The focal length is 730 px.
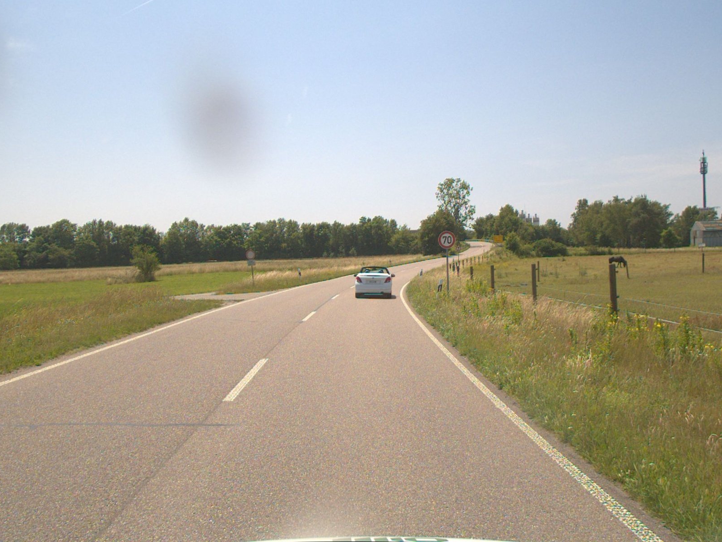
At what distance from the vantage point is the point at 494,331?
14.0 metres

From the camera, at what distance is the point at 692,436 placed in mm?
5948

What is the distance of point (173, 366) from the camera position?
11.2 meters

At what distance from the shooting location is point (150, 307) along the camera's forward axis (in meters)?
21.7

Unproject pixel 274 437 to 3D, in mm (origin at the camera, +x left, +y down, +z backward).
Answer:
(794, 1452, -6676)

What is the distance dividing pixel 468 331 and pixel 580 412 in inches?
314

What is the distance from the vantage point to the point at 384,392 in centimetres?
903

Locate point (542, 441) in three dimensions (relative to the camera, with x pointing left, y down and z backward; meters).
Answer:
(-1.63, 1.46, -6.56)

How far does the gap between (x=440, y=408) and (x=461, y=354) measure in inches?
196

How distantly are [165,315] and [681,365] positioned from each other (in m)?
14.5

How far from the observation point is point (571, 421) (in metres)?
6.82

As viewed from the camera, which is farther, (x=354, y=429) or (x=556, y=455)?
(x=354, y=429)

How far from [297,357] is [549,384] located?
516 centimetres

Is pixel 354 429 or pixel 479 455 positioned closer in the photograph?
pixel 479 455

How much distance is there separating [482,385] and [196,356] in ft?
17.0

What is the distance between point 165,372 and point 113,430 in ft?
12.2

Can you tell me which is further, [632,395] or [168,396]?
[168,396]

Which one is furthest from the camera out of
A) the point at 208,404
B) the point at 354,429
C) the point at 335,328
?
the point at 335,328

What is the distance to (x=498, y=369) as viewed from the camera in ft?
34.1

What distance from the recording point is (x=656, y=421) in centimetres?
648

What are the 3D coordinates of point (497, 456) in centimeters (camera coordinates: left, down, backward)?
(-112, 146, -605)

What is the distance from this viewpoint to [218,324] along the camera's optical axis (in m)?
18.9

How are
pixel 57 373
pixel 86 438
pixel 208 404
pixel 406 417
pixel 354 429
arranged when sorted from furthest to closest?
pixel 57 373 > pixel 208 404 > pixel 406 417 > pixel 354 429 > pixel 86 438
